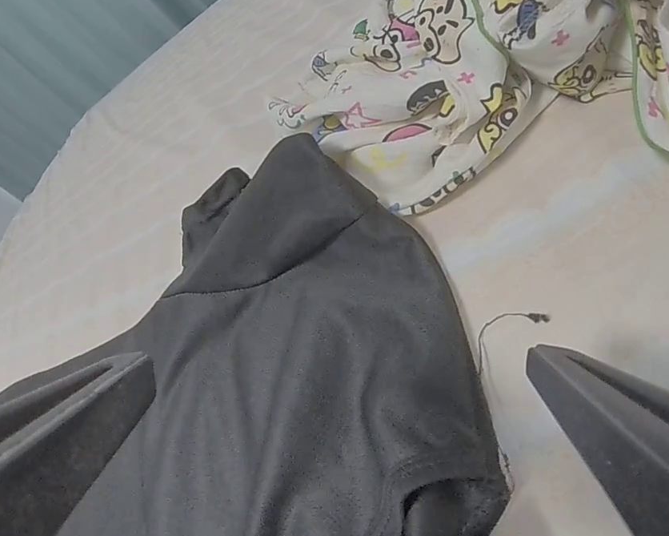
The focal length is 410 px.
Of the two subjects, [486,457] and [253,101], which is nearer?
[486,457]

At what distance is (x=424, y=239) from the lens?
20.0 cm

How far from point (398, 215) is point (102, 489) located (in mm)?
250

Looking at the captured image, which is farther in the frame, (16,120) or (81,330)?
(16,120)

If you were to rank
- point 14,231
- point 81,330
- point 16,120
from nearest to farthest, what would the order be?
1. point 81,330
2. point 14,231
3. point 16,120

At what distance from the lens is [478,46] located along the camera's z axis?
16.3 cm

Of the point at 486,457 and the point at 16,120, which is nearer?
the point at 486,457

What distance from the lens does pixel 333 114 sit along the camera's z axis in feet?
0.756

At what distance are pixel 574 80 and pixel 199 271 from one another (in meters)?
0.230

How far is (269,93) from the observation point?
389mm

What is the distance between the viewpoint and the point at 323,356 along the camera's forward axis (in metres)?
0.190

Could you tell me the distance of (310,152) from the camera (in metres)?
0.203

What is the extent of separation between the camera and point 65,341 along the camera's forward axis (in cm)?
39.5

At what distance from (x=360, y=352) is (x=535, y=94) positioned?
14.9 centimetres

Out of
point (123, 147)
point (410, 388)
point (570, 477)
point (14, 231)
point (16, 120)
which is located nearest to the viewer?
point (570, 477)

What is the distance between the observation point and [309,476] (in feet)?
0.550

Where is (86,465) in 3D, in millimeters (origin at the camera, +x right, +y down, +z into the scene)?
(-47, 41, 74)

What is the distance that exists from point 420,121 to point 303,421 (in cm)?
15.6

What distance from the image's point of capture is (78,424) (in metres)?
0.071

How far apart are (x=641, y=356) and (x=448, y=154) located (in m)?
0.121

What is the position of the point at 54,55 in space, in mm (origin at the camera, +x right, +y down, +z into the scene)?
(-1217, -833, 1394)

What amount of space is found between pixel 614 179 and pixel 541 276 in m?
0.052

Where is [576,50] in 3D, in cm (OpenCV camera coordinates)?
(10.2, -8.4, 14.0)
